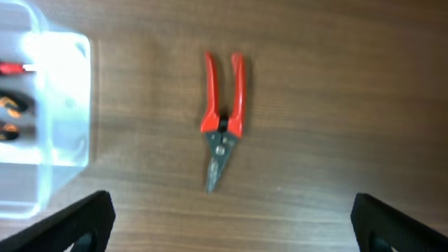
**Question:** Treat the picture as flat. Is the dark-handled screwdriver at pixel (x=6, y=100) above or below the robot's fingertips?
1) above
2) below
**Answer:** 1)

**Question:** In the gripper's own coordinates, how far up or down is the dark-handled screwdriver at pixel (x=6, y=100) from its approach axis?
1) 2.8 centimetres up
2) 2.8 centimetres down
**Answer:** 2)

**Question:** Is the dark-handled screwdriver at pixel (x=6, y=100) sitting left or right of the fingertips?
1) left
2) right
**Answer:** 1)

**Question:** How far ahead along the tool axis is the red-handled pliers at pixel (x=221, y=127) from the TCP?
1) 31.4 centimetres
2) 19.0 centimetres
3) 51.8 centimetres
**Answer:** 2)

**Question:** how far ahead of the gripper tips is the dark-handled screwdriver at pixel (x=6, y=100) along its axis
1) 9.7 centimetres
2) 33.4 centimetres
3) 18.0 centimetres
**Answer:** 3)

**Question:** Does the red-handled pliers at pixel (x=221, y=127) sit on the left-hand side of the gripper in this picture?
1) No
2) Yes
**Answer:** 2)

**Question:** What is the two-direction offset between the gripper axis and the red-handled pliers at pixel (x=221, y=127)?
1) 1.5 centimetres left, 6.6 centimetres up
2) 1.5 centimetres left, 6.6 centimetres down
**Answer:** 2)

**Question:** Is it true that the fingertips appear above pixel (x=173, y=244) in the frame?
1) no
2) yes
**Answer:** 2)

